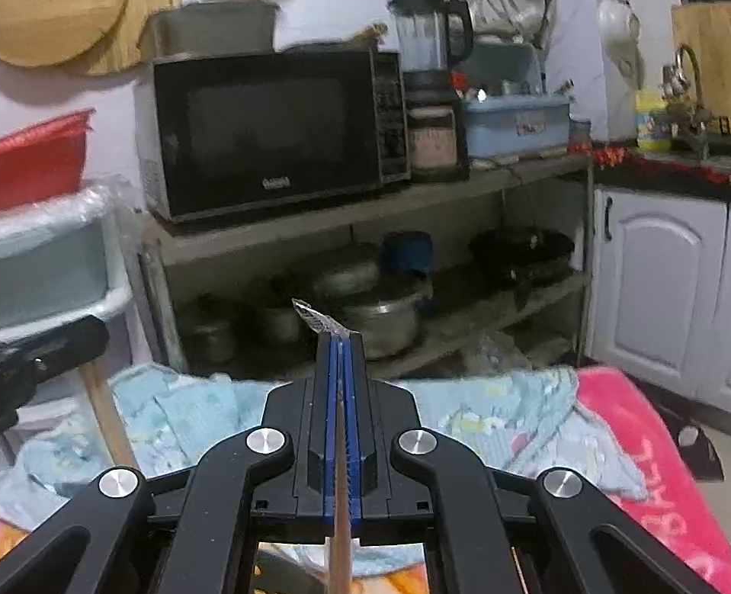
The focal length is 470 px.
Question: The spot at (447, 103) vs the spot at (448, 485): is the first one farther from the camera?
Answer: Yes

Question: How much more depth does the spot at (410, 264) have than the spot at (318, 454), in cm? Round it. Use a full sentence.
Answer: The depth gap between the spot at (318, 454) and the farther spot at (410, 264) is 107 cm.

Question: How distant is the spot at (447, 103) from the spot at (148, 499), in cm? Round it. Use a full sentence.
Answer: The Euclidean distance from the spot at (148, 499) to the spot at (447, 103) measures 97 cm.

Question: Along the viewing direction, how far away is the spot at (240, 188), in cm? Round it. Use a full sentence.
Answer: Judging by eye, the spot at (240, 188) is 73 cm from the camera.

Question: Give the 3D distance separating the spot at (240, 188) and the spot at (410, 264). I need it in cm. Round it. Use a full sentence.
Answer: Taking depth into account, the spot at (240, 188) and the spot at (410, 264) are 54 cm apart.

